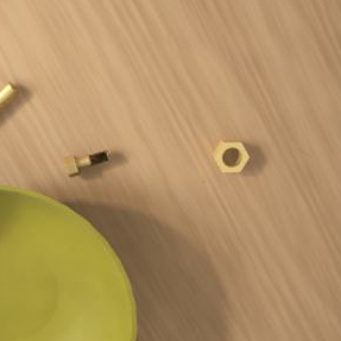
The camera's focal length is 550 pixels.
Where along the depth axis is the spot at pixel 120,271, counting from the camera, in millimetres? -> 333 millimetres.
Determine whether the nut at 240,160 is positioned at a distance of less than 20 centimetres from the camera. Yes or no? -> No.
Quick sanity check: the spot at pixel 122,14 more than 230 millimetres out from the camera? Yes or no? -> Yes.
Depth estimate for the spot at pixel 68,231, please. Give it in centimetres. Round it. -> 36 centimetres.
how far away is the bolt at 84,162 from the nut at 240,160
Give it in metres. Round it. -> 0.10 metres.
